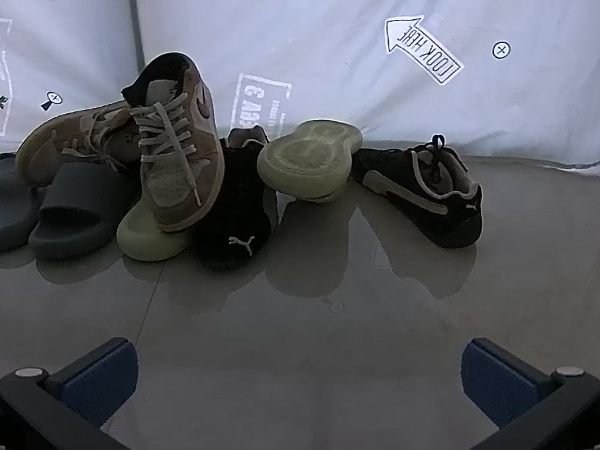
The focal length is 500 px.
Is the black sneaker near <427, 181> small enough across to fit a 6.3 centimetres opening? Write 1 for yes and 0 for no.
0
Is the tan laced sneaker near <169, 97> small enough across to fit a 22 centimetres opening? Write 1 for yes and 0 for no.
1
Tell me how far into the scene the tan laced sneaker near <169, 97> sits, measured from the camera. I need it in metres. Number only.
0.593
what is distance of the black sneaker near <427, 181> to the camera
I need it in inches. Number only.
23.1
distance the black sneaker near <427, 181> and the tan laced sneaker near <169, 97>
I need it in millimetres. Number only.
331
